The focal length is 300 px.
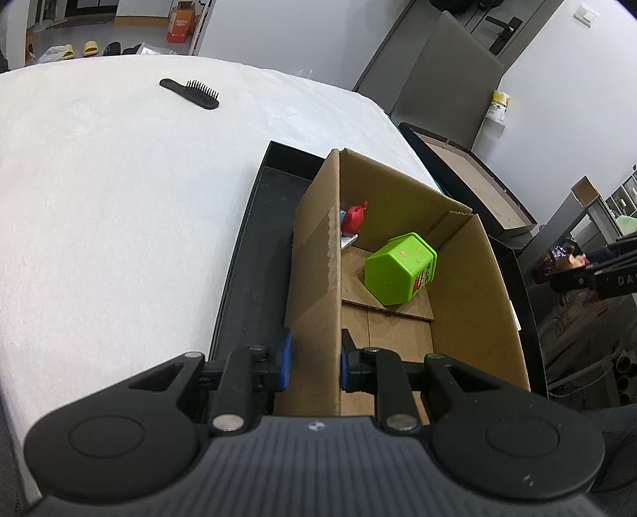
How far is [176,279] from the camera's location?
21.5 centimetres

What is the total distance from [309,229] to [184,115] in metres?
0.294

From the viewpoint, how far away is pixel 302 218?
0.724 ft

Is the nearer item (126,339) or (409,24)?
(126,339)

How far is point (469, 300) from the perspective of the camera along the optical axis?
0.237 metres

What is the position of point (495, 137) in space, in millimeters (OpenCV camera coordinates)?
(637, -460, 846)

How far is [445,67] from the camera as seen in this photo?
2.207ft

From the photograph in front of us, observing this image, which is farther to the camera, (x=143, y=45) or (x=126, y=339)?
(x=143, y=45)

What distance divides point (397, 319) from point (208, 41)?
1529mm

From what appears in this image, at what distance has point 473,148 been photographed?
3.024 ft

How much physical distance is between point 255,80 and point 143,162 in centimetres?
32.6

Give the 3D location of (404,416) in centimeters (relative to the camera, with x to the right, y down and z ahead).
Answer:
(2.1, 3.5, 6.1)

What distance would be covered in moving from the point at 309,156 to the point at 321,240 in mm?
189

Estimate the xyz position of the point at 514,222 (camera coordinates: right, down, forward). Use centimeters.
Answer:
(55.5, -12.3, 69.3)

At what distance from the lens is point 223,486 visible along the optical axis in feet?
0.130

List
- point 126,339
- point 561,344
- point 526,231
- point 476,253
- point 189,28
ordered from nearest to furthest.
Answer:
point 126,339, point 476,253, point 561,344, point 526,231, point 189,28

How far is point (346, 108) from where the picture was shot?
1.792 feet

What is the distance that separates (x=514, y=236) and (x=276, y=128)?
581 millimetres

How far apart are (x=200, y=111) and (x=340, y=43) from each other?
1.352m

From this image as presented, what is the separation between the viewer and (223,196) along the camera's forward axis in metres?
0.286

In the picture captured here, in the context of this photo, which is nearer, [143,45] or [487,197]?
[487,197]

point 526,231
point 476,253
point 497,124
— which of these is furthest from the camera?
point 497,124

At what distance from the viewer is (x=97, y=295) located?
0.580 feet
